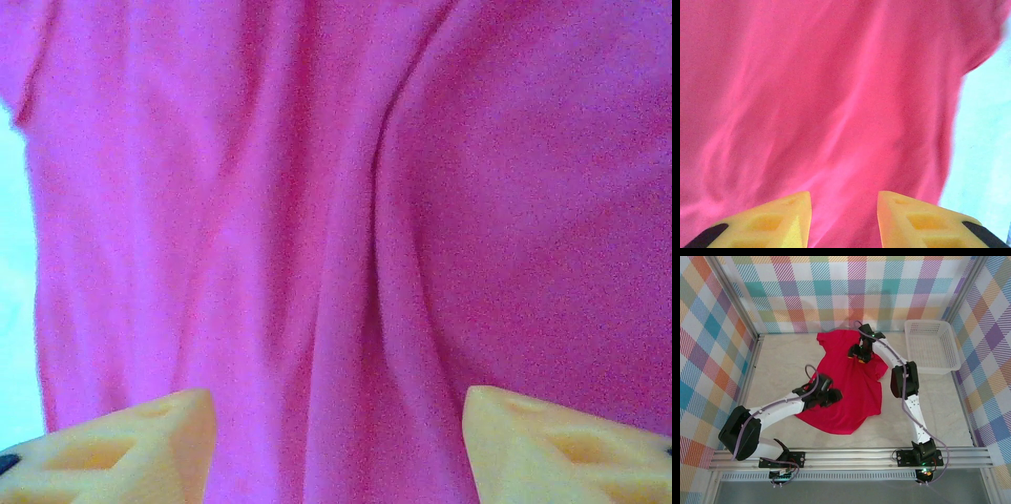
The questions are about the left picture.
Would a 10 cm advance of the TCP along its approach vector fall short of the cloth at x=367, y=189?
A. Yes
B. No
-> B. No
